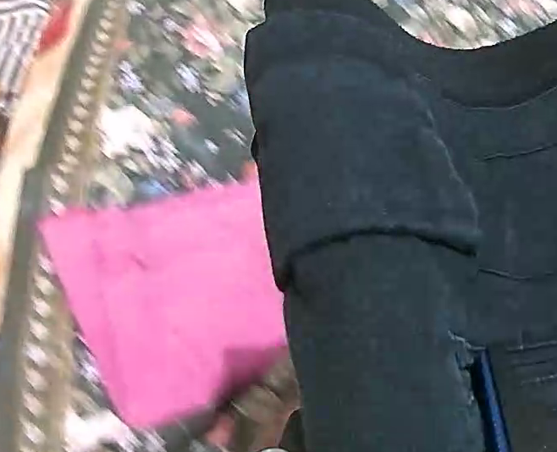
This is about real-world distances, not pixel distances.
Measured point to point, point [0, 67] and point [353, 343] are 699 mm apart.
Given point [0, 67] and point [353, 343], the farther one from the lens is point [0, 67].
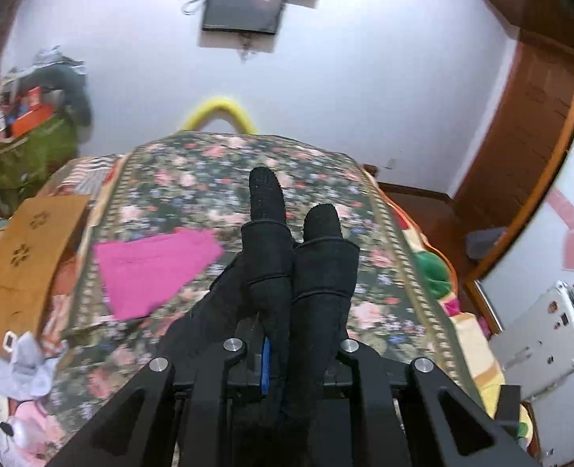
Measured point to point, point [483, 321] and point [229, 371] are 1554 mm apart.
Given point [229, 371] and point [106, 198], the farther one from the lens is point [106, 198].
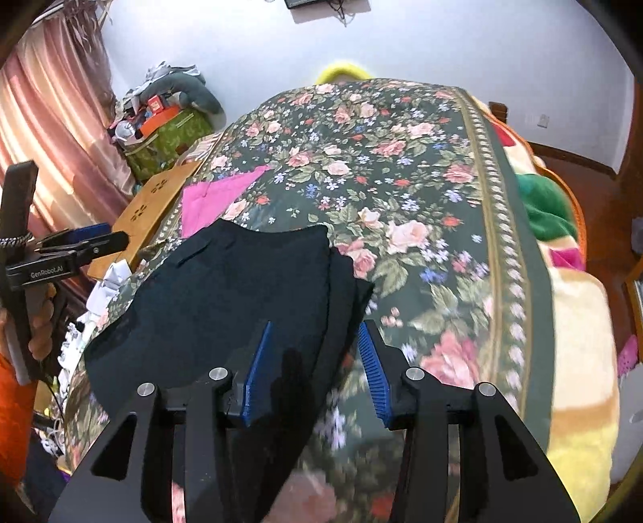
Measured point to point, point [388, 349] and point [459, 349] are 109 mm apart.
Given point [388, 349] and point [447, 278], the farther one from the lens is point [447, 278].
